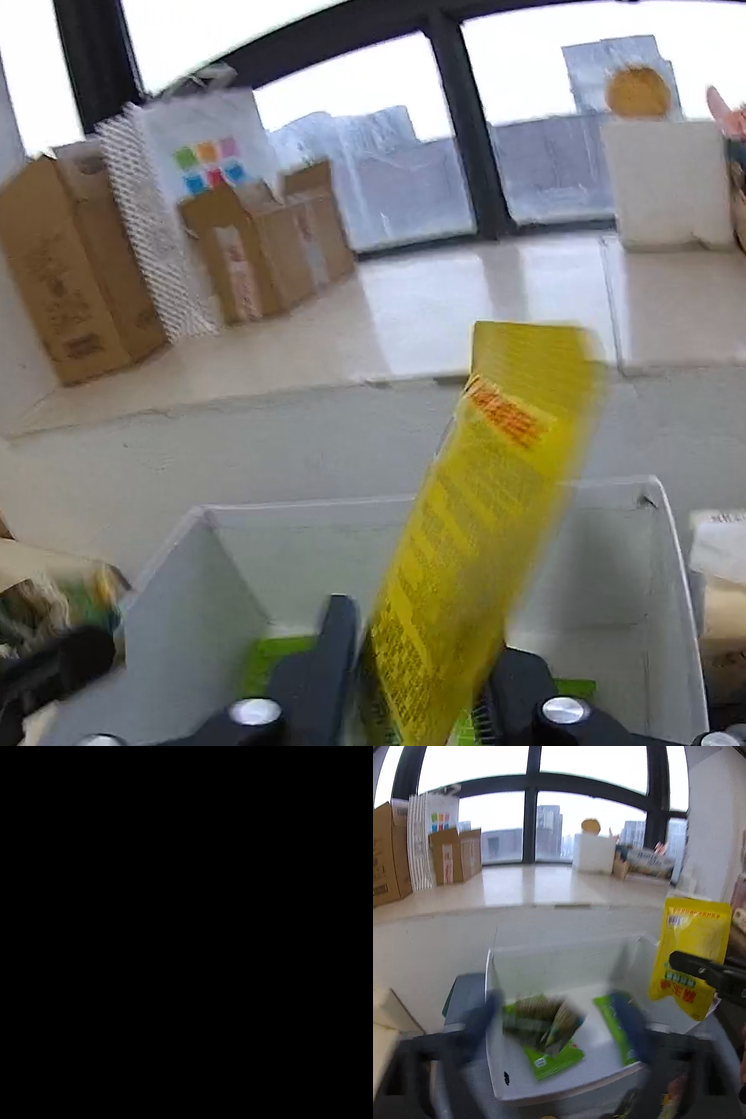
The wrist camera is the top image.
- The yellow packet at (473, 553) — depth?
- 8.2 cm.
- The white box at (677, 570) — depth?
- 17.7 cm.
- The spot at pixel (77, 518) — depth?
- 72.0 cm.
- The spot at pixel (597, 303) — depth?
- 46.5 cm.
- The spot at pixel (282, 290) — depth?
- 73.4 cm.
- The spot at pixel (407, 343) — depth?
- 48.4 cm.
